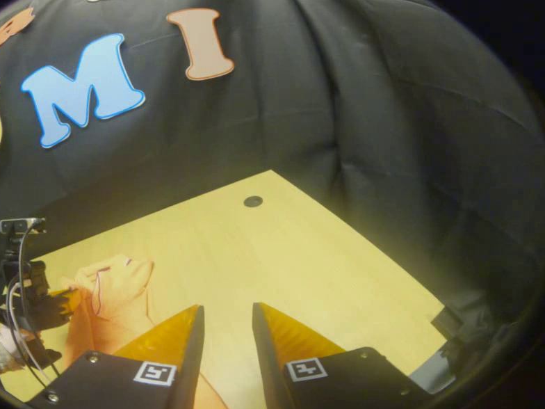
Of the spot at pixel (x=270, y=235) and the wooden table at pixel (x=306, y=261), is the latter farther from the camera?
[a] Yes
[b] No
b
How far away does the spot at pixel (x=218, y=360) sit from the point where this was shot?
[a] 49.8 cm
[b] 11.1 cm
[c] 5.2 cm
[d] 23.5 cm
d
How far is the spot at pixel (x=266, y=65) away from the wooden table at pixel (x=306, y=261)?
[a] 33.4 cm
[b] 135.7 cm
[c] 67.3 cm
c
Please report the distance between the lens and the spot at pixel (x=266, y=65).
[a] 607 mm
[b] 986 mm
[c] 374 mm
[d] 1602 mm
a
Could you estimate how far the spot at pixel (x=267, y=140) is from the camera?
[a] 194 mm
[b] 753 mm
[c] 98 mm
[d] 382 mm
b
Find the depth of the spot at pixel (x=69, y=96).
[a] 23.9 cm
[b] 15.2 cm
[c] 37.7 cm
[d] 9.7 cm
c
